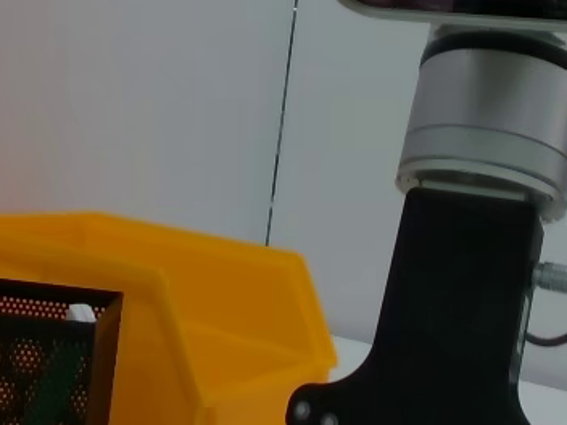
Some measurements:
What's the distance from my viewpoint to the spot at (34,90) (inches)? Just the number. 26.9
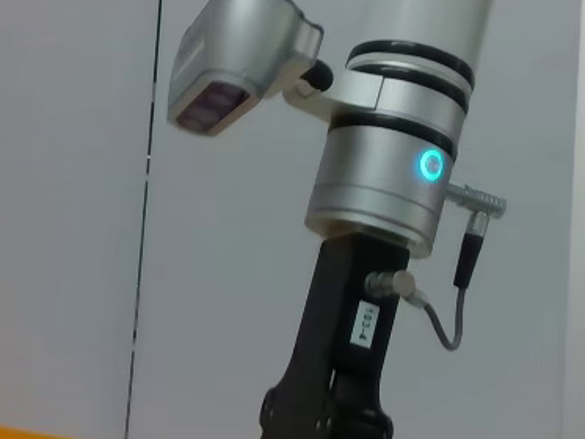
What's the distance from my viewpoint to the spot at (579,210) (inches)? Just the number. 98.6
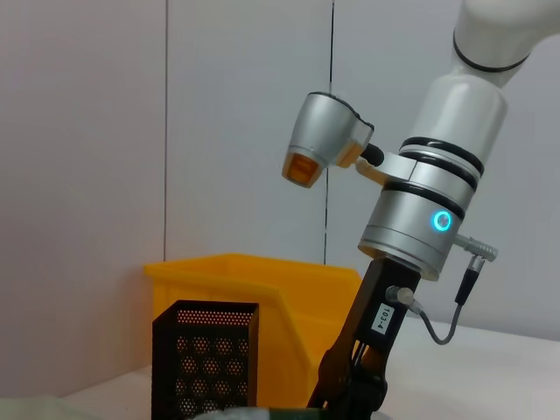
What's the distance from my viewpoint to the spot at (542,98) (inches)? Just the number. 30.8
